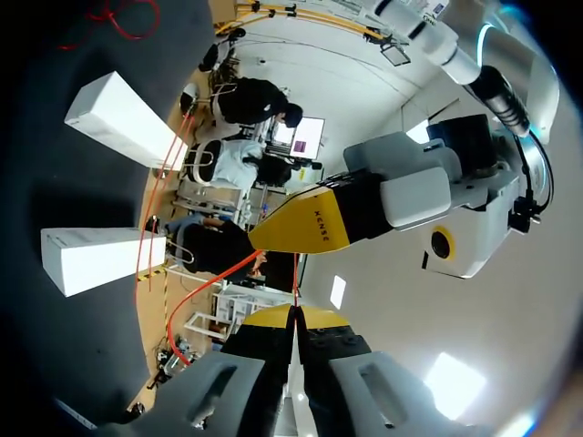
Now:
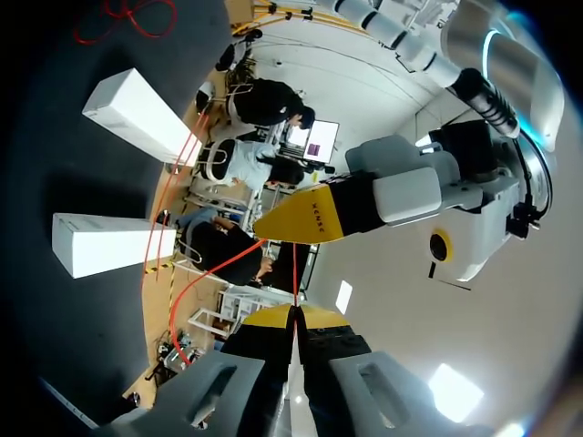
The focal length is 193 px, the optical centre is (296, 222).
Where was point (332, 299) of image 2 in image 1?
[326, 294]
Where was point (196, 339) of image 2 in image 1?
[194, 343]
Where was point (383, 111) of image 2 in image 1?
[369, 105]
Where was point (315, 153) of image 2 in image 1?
[302, 150]
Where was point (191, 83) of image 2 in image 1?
[175, 85]
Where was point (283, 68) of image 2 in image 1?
[267, 66]
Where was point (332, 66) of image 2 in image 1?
[317, 62]
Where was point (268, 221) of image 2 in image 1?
[265, 230]
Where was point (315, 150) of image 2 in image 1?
[301, 147]
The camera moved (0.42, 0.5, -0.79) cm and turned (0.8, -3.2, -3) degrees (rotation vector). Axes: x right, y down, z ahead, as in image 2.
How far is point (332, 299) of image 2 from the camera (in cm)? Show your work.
Match in image 1: (326, 294)
Lens distortion: small
With the camera's turn undone = (326, 294) rotated by (-0.8, 3.2, 3) degrees = (333, 300)
Parallax in x = 333 - 332 = 1 px, too small to triangulate
Estimated depth ≈ 411.4 cm
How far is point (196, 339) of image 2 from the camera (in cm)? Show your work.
Match in image 1: (194, 343)
Lens distortion: too large to triangulate
Estimated depth ≈ 274.4 cm
